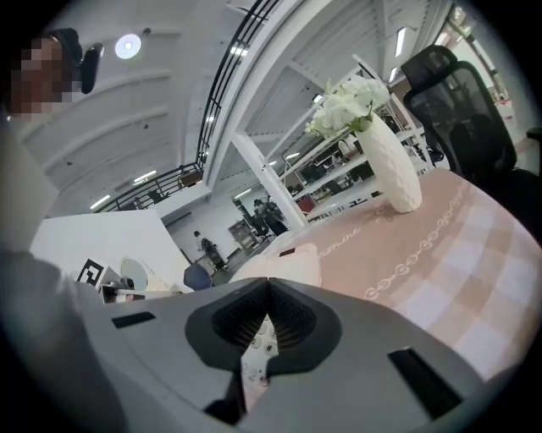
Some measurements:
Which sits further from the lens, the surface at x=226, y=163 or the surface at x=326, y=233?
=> the surface at x=226, y=163
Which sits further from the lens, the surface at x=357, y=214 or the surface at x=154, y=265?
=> the surface at x=154, y=265
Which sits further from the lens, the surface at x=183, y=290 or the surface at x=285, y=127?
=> the surface at x=285, y=127
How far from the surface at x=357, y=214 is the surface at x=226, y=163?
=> about 3.30 m
